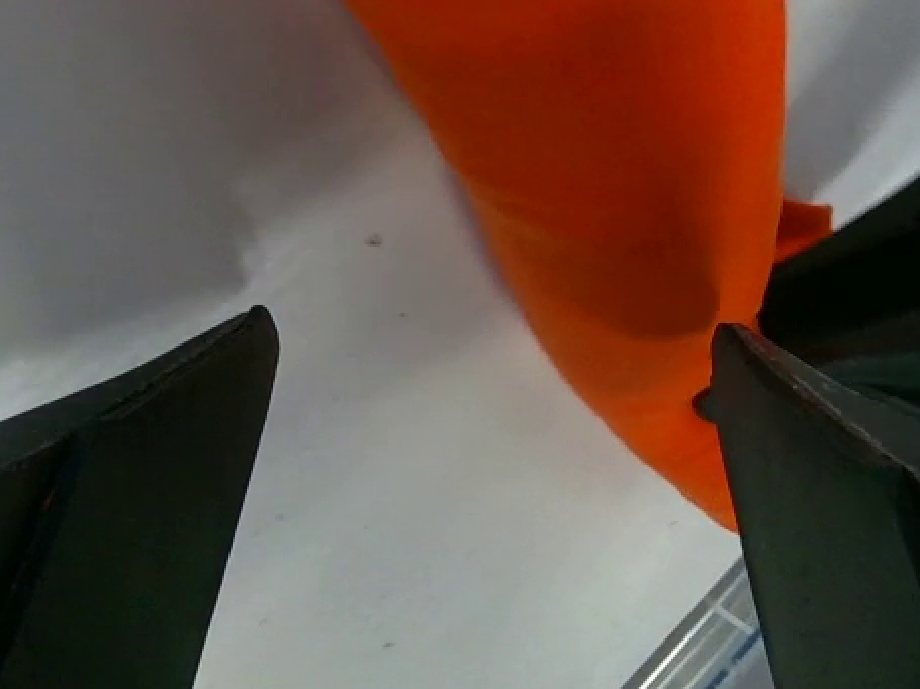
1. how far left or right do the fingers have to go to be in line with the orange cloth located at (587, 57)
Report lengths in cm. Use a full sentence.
Laterally, the orange cloth located at (587, 57) lies away from the gripper tips by 1.6 cm right.
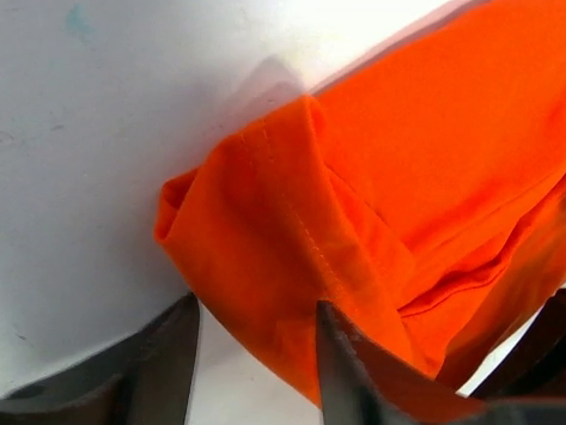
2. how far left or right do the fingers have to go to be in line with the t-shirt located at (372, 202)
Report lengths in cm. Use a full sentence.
Laterally, the t-shirt located at (372, 202) lies away from the gripper tips by 4.1 cm right.
